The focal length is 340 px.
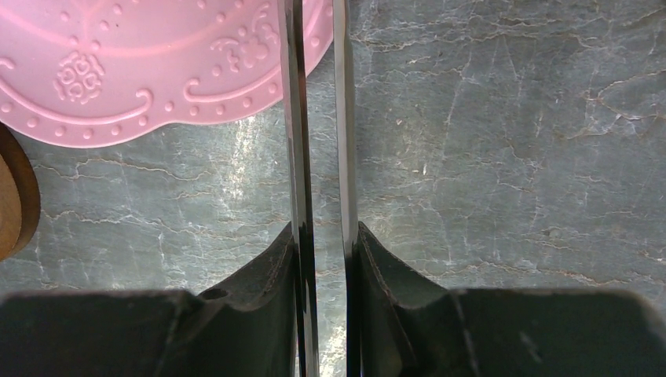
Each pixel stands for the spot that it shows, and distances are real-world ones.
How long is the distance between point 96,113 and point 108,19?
0.041 metres

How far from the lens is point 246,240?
0.614 feet

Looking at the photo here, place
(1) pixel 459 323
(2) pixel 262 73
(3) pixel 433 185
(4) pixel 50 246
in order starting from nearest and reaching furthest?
(1) pixel 459 323 → (2) pixel 262 73 → (3) pixel 433 185 → (4) pixel 50 246

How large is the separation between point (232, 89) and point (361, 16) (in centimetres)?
6.4

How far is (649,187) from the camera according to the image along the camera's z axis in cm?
16.6

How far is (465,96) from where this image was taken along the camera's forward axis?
0.511 feet

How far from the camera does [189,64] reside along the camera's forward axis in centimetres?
14.7

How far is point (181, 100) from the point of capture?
5.75 inches

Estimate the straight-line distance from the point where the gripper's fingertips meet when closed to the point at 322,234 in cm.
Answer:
3.5

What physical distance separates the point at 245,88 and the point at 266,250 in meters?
0.071

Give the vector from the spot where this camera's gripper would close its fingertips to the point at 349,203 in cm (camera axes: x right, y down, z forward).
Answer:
(1.2, -1.1, 2.7)

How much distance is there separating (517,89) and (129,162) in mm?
194

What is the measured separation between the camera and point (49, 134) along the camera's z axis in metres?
0.147

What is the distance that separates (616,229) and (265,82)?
190 millimetres

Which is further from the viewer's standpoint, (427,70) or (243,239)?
(243,239)

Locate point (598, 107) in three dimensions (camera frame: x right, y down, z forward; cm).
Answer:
(12.3, -3.8, 15.4)

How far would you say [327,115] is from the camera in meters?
0.162

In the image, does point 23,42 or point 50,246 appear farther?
point 50,246

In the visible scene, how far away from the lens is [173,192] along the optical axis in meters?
0.180

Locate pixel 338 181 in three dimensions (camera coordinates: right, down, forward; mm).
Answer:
(3, -4, 173)

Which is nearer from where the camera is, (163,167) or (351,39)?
(351,39)

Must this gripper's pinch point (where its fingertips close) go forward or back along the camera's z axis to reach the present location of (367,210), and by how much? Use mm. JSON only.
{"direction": "forward", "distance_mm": 28}

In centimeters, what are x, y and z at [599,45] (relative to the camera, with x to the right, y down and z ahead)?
(11.7, -6.2, 14.6)

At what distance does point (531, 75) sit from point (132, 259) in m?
0.230

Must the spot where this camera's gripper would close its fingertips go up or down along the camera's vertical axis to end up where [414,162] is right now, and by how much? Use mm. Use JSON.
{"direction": "up", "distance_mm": 31}

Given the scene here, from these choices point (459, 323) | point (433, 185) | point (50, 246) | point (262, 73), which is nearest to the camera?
point (459, 323)

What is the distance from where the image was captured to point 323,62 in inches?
6.05
